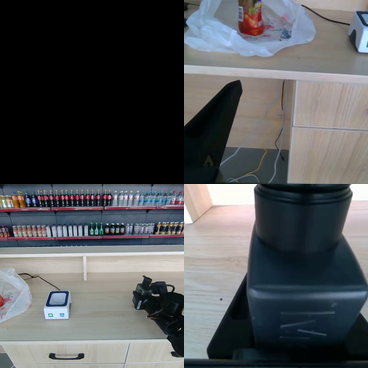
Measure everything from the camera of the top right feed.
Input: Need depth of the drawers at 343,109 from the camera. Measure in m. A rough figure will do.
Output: 0.37
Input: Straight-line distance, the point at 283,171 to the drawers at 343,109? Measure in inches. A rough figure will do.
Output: 35
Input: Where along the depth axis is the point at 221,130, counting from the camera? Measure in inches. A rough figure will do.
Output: 4
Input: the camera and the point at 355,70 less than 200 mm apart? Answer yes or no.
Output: No.
